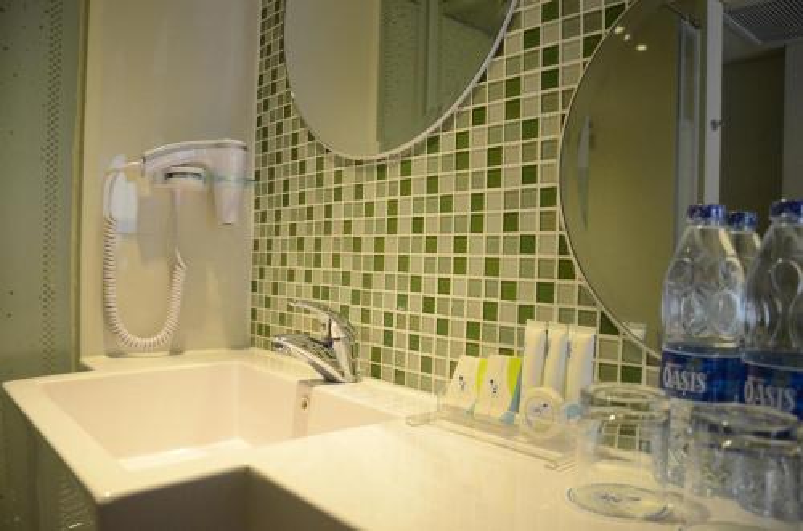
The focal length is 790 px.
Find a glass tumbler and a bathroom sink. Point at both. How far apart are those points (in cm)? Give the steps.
Glass tumbler: at (622, 451), depth ≈ 60.8 cm
Bathroom sink: at (193, 411), depth ≈ 103.0 cm
Offset across the image ≈ 44.2 cm
Depth offset = 103.0 - 60.8 = 42.2 cm
Straight-line distance = sqrt(offset across the image^2 + depth offset^2) = sqrt(44.2^2 + 42.2^2) = 61.1 cm
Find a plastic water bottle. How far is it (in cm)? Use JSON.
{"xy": [699, 324], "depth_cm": 62.6}
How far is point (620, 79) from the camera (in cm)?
70.9
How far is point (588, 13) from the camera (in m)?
0.728
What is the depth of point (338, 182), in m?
1.026
